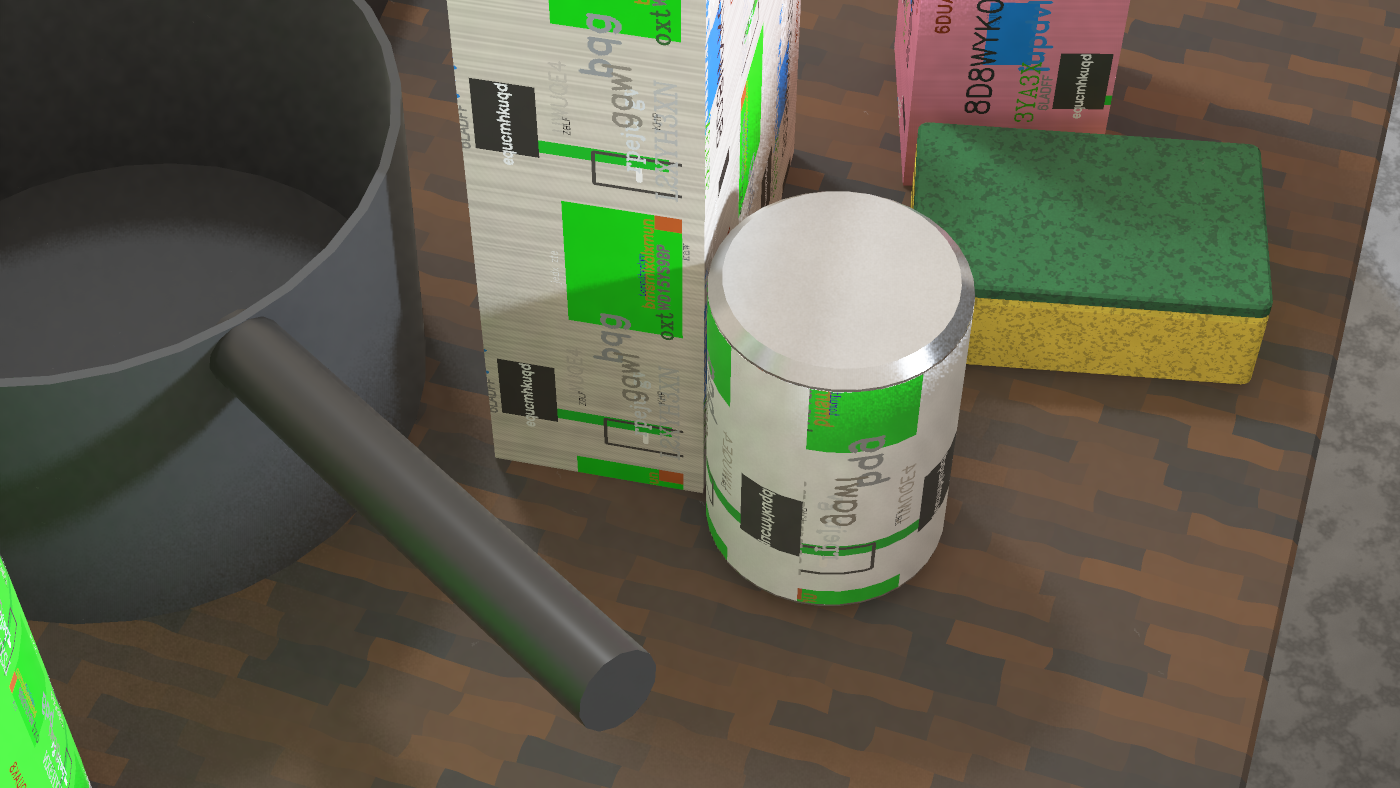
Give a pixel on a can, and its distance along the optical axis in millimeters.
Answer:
[833, 394], 625 millimeters

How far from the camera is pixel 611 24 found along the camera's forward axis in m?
0.59

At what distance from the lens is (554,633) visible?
20.93 inches

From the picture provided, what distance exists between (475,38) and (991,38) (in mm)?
225

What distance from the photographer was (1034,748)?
2.218 ft

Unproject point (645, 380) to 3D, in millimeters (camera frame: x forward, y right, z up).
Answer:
(696, -16, 4)

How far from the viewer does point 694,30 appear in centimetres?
58.6

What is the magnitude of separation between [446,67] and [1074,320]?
259 millimetres

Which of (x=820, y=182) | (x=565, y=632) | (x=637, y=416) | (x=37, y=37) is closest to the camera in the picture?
(x=565, y=632)

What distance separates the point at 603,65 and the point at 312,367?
4.31 inches

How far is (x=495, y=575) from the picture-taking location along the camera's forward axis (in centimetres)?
54.7

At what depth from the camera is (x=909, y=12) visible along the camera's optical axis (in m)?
0.80

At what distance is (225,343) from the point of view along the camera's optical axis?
0.62 meters

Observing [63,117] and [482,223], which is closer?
[482,223]

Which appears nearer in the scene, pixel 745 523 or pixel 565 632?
pixel 565 632

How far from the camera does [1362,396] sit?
5.938ft

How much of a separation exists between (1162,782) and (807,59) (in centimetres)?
31.7

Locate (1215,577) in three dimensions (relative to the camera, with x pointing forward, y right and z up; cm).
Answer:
(71.4, 15.7, -5.6)
